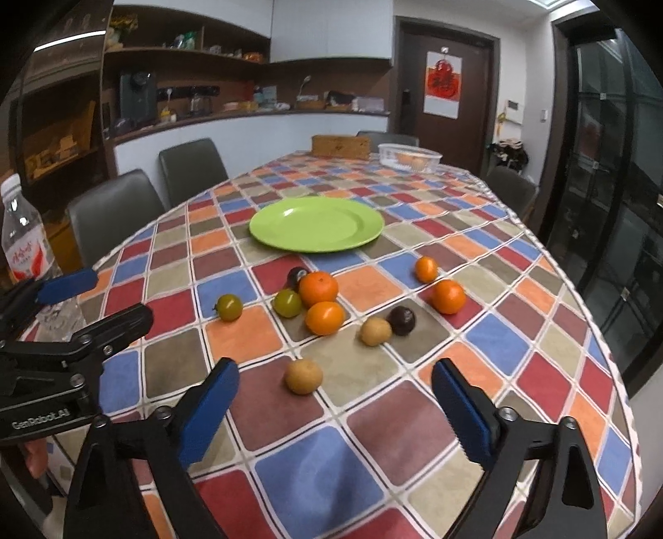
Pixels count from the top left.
(1) Estimate the real-world distance between pixel [264, 405] and pixel [383, 167]. In millimeters, please. No need to be exact.
Solution: 917 millimeters or so.
(2) What distance separates pixel [373, 86] from the camera? In millimeters, please. No need to be exact.
Solution: 1728 millimeters from the camera.
(3) How far is pixel [263, 265] from where the picture was taken? In millimeters, please. No need to be exact.
Solution: It's roughly 333 millimeters from the lens.
(4) Pixel [315, 166] vs pixel [264, 405], which is nearer the lens?
Solution: The closer one is pixel [264, 405].
(5) camera distance: pixel [238, 147] less than pixel [383, 167]? Write 1 for yes and 0 for no.
Solution: 0
(6) Based on this photo, what's the distance between pixel [263, 265] and pixel [373, 86]? In millimeters, please. No need to be exact.
Solution: Around 2253 millimeters.
(7) I want to know how far pixel [423, 97] is from the camera. In millimeters, please. No need to be exact.
Solution: Roughly 1817 millimeters.
